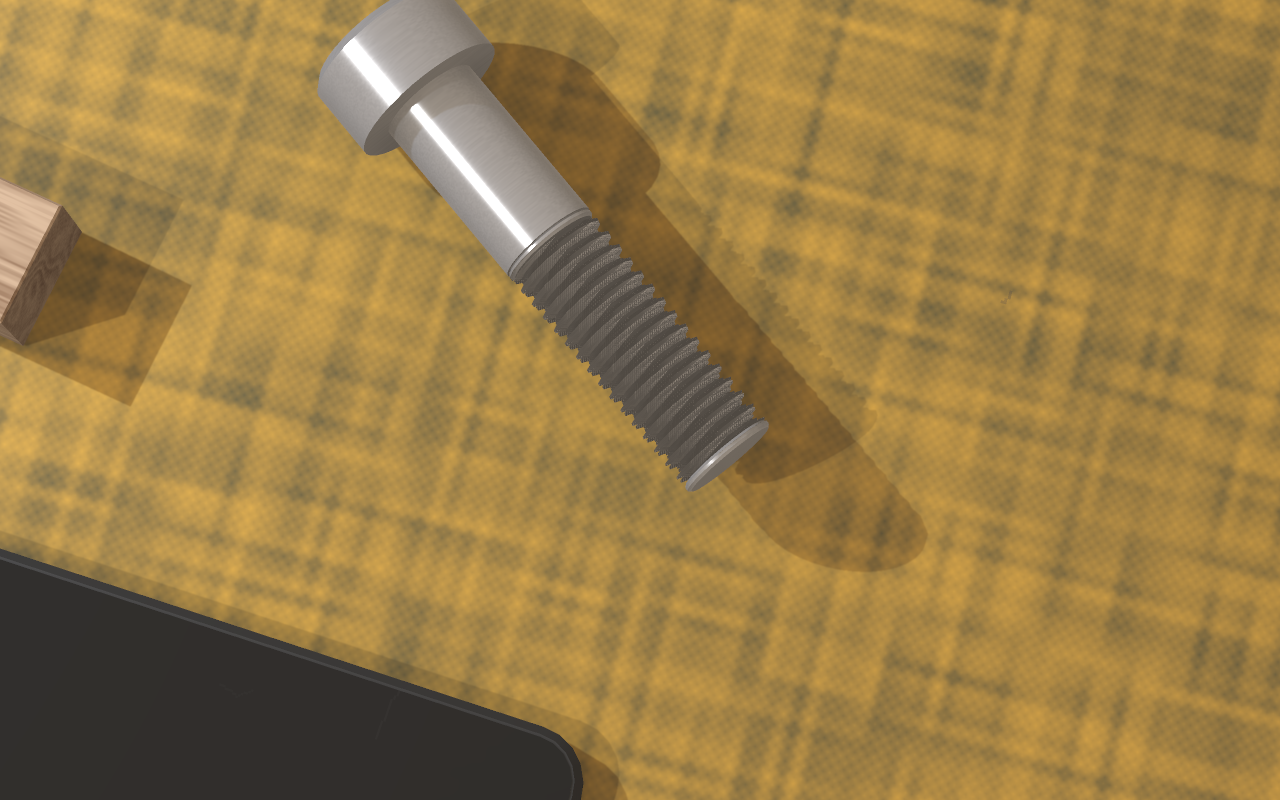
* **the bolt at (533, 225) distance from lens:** 20.6 in.
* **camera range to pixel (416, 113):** 20.8 in.
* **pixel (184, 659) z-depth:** 20.7 in.
